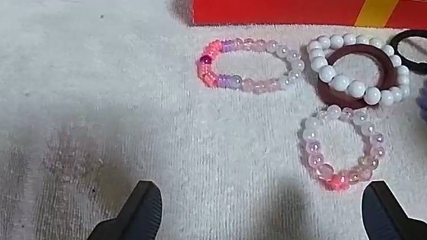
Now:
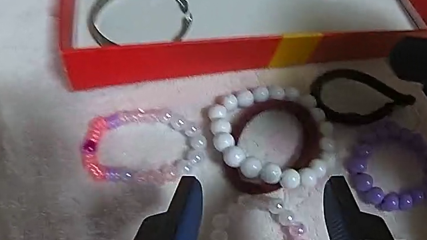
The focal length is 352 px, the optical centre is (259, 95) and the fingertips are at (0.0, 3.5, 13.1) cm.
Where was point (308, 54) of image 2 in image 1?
[389, 14]
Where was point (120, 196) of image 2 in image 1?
[227, 98]
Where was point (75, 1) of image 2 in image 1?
out of view
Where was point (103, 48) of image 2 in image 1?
out of view
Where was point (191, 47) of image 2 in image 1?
out of view
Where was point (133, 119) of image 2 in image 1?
[243, 46]
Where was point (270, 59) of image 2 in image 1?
[357, 14]
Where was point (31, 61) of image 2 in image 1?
[154, 4]
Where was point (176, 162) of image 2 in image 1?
[278, 79]
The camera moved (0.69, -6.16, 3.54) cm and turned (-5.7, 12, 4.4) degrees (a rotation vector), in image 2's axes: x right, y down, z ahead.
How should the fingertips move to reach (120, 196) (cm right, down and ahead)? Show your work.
Same point in image 1: (227, 98)
Lens distortion: too large to triangulate
Depth by eye ≈ 15.0 cm
Right of the camera ≈ -6.4 cm
Down from the camera ≈ 4.7 cm
From the fingertips = (right, down, depth) - fingertips = (-6.4, 4.7, 15.0) - (0.0, 3.5, 13.1) = (-6.4, 1.2, 1.9) cm
Would closing now pinch that exact spot? no
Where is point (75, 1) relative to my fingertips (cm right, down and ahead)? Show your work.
Same point in image 1: out of view, so can't triangulate
Depth by eye ≈ 19.5 cm
Right of the camera ≈ -11.6 cm
Down from the camera ≈ -6.0 cm
From the fingertips = (right, down, depth) - fingertips = (-11.6, -6.0, 19.5) - (0.0, 3.5, 13.1) = (-11.6, -9.5, 6.4) cm
Would closing now pinch that exact spot? no
